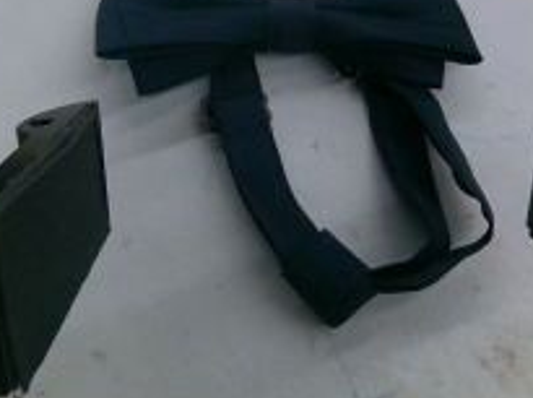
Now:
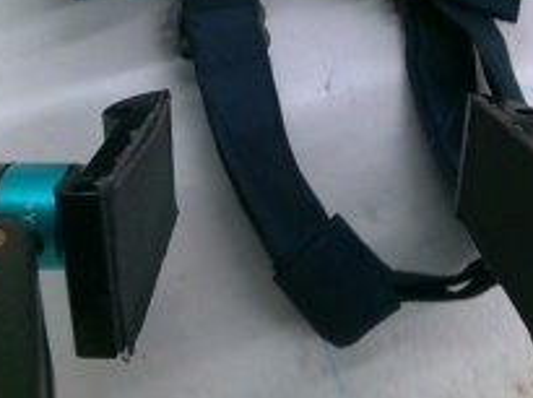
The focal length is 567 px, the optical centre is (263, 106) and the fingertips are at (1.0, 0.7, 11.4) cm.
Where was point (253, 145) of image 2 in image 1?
[262, 185]
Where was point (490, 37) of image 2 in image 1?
[425, 101]
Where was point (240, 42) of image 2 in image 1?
[249, 117]
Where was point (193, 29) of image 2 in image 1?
[217, 111]
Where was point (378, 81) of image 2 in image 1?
[351, 139]
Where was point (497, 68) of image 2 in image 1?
[432, 123]
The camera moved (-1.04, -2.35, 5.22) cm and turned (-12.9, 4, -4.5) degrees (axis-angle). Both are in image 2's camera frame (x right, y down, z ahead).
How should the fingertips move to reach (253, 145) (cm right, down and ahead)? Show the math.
In image 1: (262, 185)
Lens distortion: small
Without the rotation = (262, 185) rotated by (12.9, -4, 4.5) degrees = (221, 55)
Shift in y = 55 - 145 = -90 px
Pixels from centre = 55 - 106 = -51 px
Depth = (focal length * move down - pixels from centre * move ahead) / shift = (567 * (-2.35) - (-51) * 5.22) / (-90) = (-1332.45 - (-266.22)) / (-90) = -1066.23 / (-90) = 11.8 cm
Right of the camera = (x - centre x) * depth / focal length = (253 - 263) * 11.8 / 567 = -0.2 cm
Down from the camera = (y - centre y) * depth / focal length = (145 - 106) * 11.8 / 567 = 0.8 cm
From the fingertips = (right, down, depth) - fingertips = (-0.2, 0.8, 11.8) - (1.0, 0.7, 11.4) = (-1.2, 0.1, 0.4) cm
If I closed now, would that point be between the fingertips? yes
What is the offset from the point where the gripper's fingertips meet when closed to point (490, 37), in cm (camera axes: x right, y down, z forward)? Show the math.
In image 1: (425, 101)
Lens distortion: small
Without the rotation = (425, 101) rotated by (12.9, -4, 4.5) degrees = (391, -16)
Shift in x = 391 - 490 = -99 px
Pixels from centre = 391 - 263 = 128 px
Depth = (focal length * move right - pixels from centre * move ahead) / shift = (567 * (-1.04) - 128 * 5.22) / (-99) = (-589.68 - 668.16) / (-99) = -1257.84 / (-99) = 12.7 cm
Right of the camera = (x - centre x) * depth / focal length = (490 - 263) * 12.7 / 567 = 5.1 cm
Down from the camera = (y - centre y) * depth / focal length = (37 - 106) * 12.7 / 567 = -1.5 cm
From the fingertips = (right, down, depth) - fingertips = (5.1, -1.5, 12.7) - (1.0, 0.7, 11.4) = (4.1, -2.2, 1.3) cm
If I closed now, would that point be between the fingertips? no
